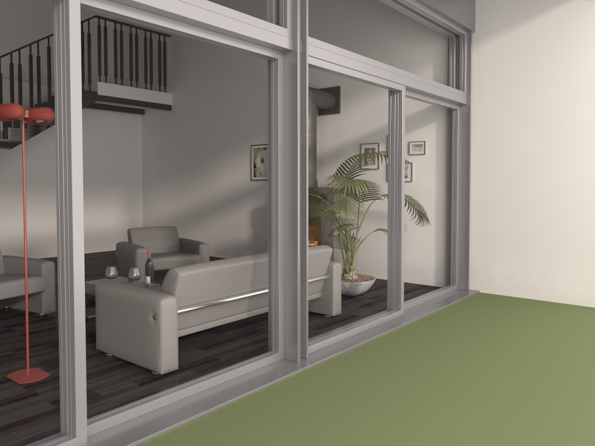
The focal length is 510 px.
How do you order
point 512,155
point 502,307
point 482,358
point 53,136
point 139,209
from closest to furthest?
point 482,358
point 502,307
point 512,155
point 53,136
point 139,209

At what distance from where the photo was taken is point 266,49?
11.5ft

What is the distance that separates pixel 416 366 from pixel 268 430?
136 centimetres

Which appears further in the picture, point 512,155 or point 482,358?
point 512,155

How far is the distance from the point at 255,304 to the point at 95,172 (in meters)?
6.58

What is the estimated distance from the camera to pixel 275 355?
366cm

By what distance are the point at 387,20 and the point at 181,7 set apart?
454cm

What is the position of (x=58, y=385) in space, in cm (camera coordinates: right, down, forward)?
(-152, 117, 328)

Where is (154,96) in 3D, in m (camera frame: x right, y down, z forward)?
(-2.63, -1.95, 9.46)

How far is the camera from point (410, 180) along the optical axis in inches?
261

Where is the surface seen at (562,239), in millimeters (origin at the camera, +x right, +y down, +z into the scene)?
(2847, 392, 5527)

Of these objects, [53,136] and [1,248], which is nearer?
[1,248]

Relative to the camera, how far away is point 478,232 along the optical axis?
240 inches

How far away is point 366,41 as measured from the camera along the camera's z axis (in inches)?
276

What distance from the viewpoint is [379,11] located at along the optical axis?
6.87m

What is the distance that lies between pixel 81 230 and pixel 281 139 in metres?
1.62

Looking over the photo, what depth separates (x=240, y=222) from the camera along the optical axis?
28.4 ft

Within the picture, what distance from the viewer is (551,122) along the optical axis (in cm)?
557

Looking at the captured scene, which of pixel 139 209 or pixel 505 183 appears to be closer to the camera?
pixel 505 183

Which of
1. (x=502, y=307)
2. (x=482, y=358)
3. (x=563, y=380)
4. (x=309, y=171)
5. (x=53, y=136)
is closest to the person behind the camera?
(x=563, y=380)

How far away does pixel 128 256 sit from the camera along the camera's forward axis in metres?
6.23

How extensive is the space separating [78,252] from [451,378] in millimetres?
2449

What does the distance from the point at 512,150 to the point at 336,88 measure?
2611mm
